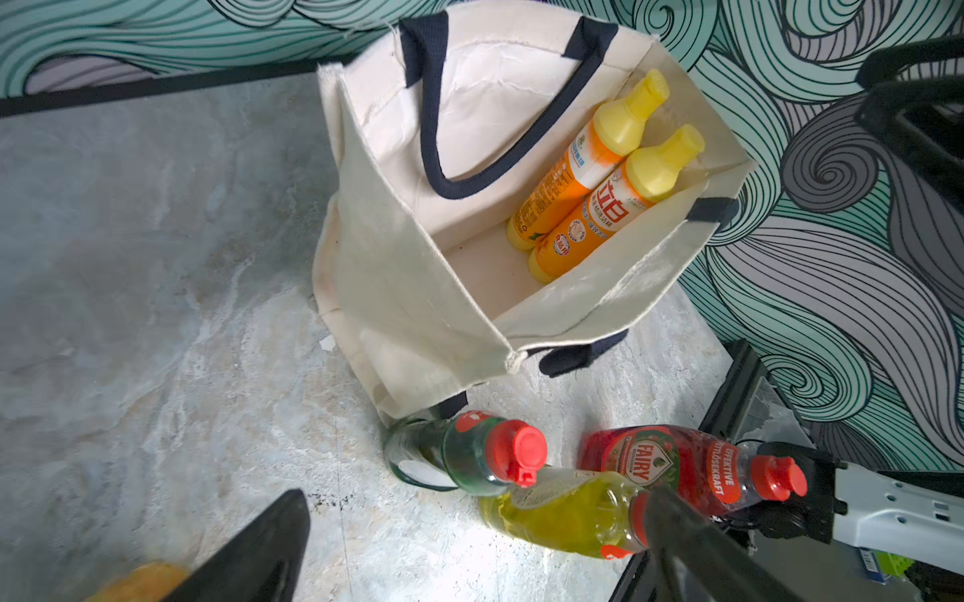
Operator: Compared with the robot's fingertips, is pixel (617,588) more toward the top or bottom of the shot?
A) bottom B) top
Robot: A
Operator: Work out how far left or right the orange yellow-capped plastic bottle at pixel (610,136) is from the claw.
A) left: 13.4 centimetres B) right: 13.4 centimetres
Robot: B
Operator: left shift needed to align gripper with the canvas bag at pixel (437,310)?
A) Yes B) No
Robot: A
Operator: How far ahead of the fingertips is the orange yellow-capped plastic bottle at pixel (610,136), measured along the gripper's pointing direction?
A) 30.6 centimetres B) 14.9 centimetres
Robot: A
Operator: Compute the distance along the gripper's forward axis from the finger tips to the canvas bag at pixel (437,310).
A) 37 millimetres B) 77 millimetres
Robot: B
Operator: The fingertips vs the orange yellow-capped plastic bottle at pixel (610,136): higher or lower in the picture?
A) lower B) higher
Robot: A
